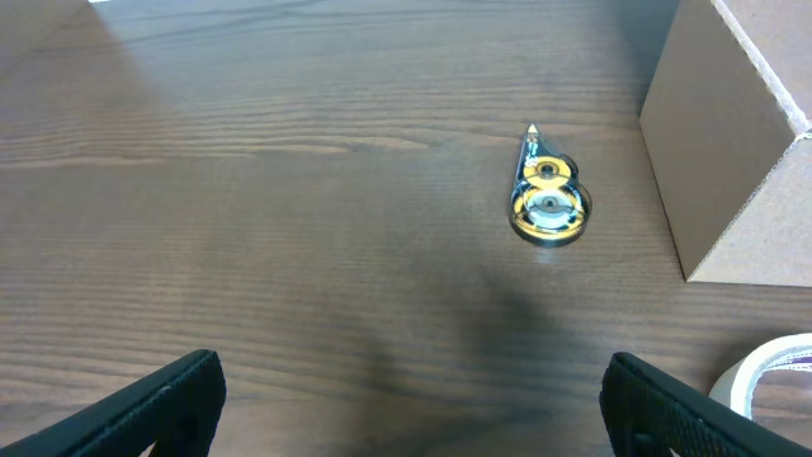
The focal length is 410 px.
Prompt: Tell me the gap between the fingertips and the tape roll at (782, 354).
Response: 17 cm

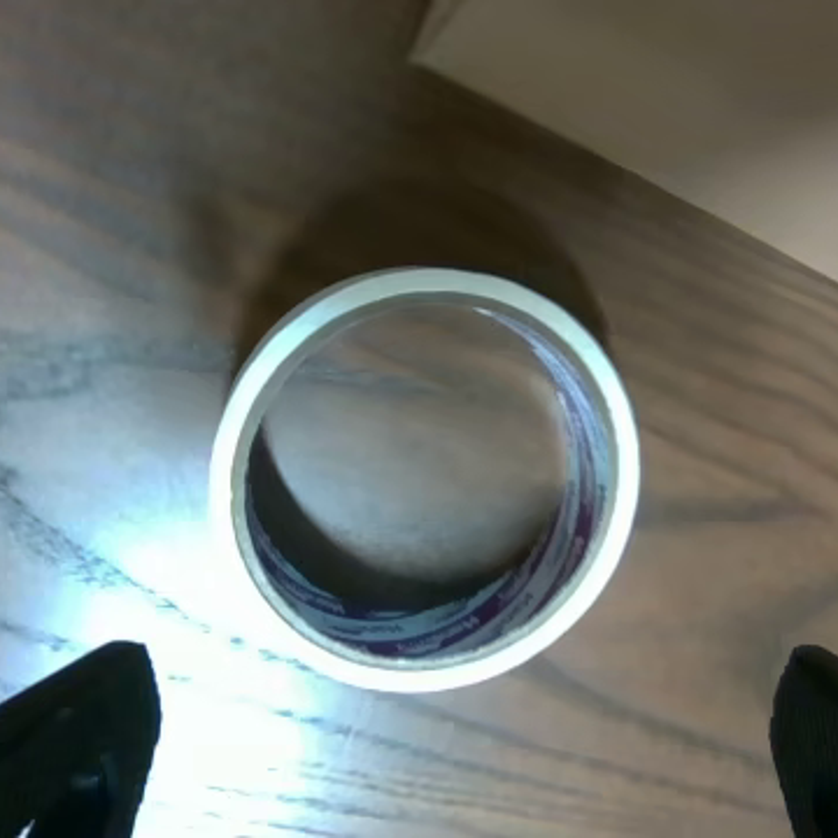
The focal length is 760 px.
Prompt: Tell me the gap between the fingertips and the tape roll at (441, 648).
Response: 8 cm

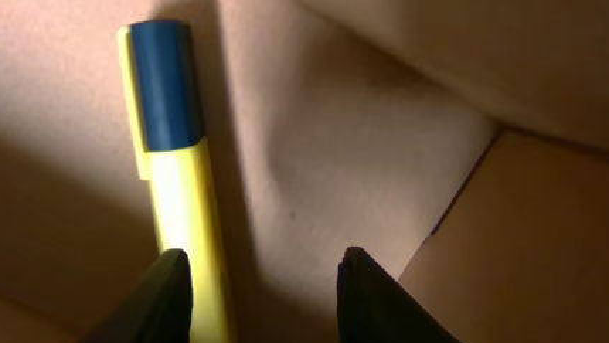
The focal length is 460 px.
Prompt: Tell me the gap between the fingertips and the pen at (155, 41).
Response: 7 cm

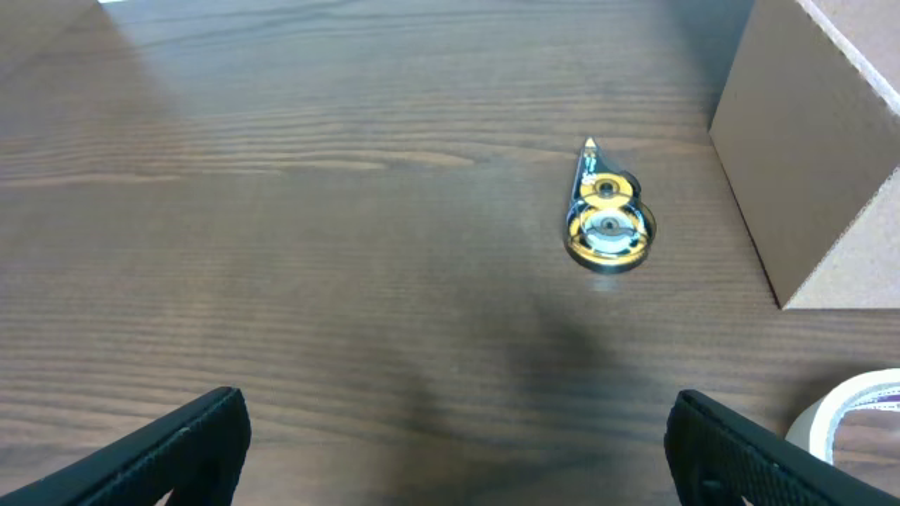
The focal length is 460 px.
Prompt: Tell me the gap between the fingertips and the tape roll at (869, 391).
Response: 17 cm

